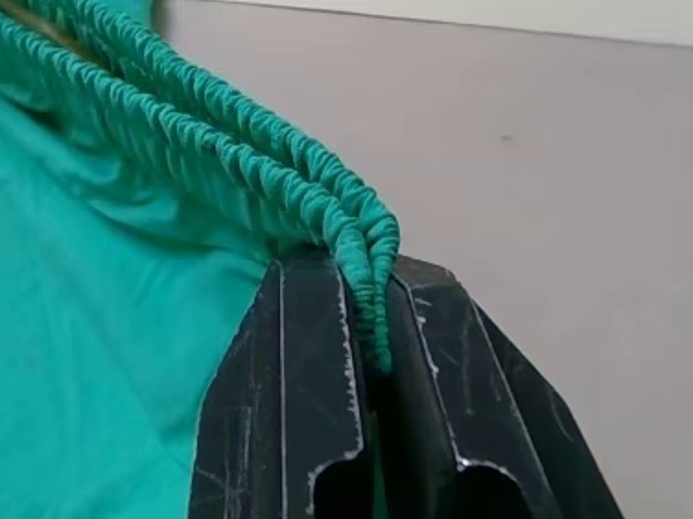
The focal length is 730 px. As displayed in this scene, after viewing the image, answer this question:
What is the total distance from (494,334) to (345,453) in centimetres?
2.3

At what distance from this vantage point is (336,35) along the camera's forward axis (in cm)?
36.0

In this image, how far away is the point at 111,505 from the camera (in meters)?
0.174

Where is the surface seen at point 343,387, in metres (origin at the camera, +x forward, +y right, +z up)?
(0.064, 0.000, -0.011)

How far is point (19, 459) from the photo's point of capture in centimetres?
18.3

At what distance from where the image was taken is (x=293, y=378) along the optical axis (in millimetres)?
65

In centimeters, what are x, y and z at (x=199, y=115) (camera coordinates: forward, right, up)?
(10.6, -2.1, 2.1)

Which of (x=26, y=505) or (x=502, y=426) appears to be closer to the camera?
(x=502, y=426)

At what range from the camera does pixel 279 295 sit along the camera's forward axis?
0.074 metres

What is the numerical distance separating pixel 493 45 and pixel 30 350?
24.0 cm

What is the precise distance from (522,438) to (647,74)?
277 mm

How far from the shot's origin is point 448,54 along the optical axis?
1.098ft

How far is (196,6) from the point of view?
40.5cm

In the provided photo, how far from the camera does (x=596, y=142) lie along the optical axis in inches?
11.00

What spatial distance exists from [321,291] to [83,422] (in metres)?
0.133

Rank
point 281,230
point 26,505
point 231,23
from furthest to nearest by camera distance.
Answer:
point 231,23
point 26,505
point 281,230

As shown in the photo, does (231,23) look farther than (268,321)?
Yes

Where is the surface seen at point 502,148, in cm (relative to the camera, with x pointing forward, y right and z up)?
(28.6, 6.0, 4.4)

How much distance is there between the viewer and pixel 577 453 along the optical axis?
66mm

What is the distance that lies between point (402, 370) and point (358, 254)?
0.016 meters

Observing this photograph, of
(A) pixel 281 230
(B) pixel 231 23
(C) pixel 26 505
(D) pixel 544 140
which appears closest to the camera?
(A) pixel 281 230

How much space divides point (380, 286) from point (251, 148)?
32 millimetres
